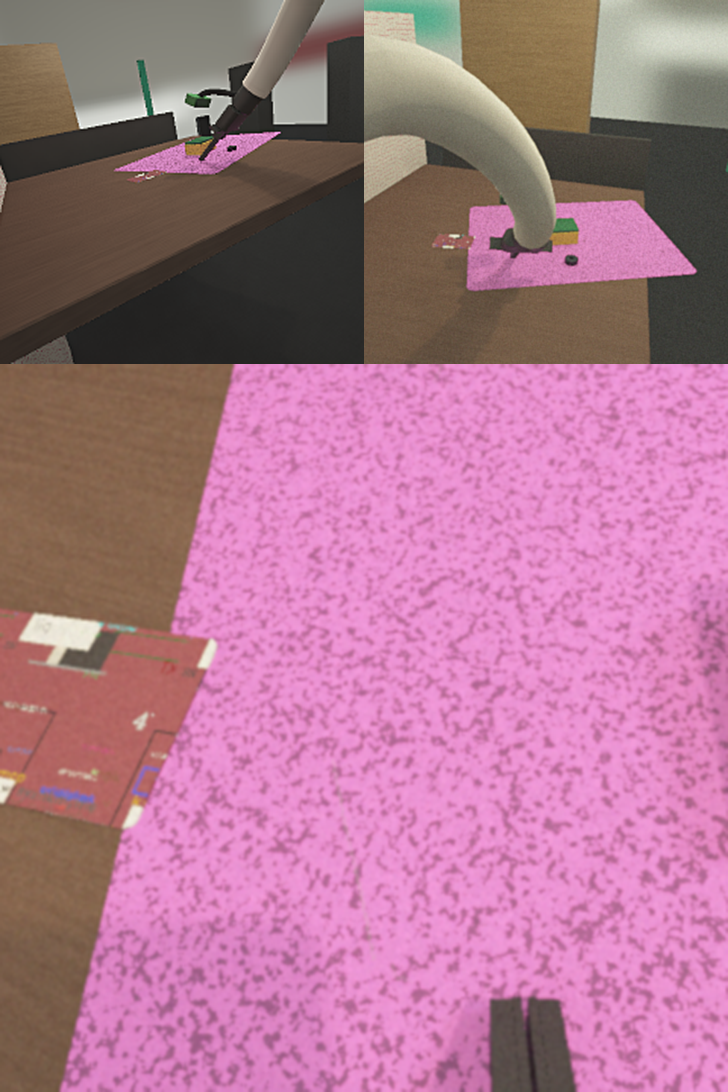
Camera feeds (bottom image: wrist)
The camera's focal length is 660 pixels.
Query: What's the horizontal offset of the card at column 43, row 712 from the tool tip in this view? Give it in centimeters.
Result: Just about 12.2 centimeters to the left.
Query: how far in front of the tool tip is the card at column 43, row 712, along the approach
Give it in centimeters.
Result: It's 6.5 centimeters.
